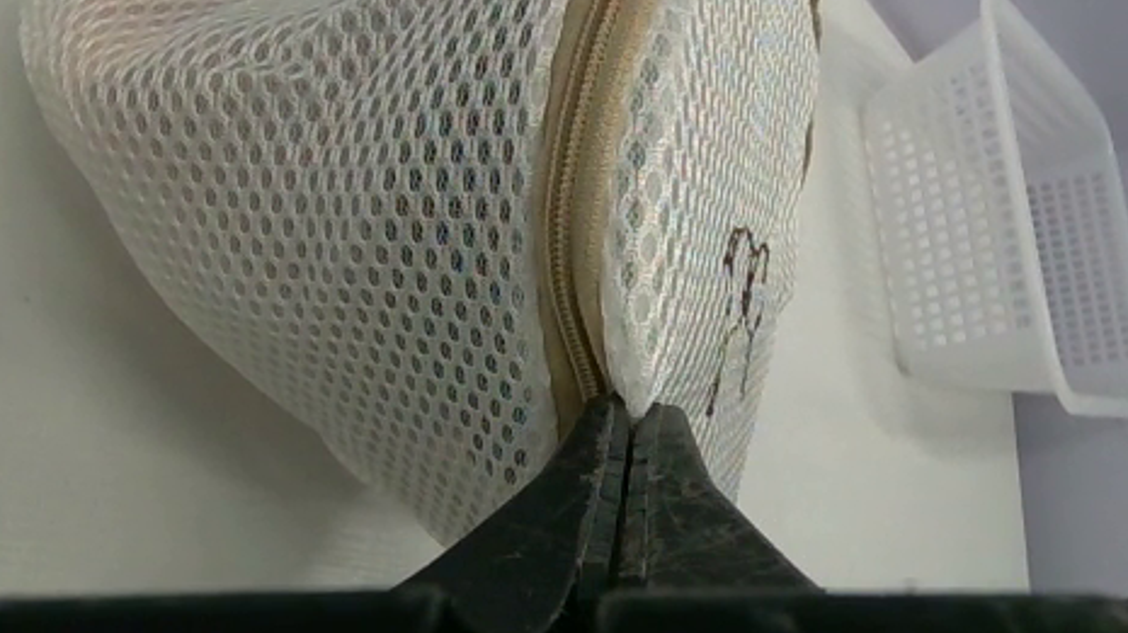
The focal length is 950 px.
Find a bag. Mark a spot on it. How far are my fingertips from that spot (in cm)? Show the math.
Where the fingertips would meet: pixel (636, 423), depth ≈ 14.9 cm
Bag: pixel (454, 149), depth ≈ 13.7 cm
Ahead = object depth − fingertip depth = 13.7 − 14.9 = -1.2 cm
Right of the fingertips ≈ -2.6 cm
Down from the fingertips ≈ -4.1 cm
Straight-line distance = √(ahead² + right² + down²) = √((-1.2)² + (-2.6)² + (-4.1)²) = 5.0 cm
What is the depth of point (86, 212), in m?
0.220
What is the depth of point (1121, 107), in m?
0.801
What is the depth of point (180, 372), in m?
0.231
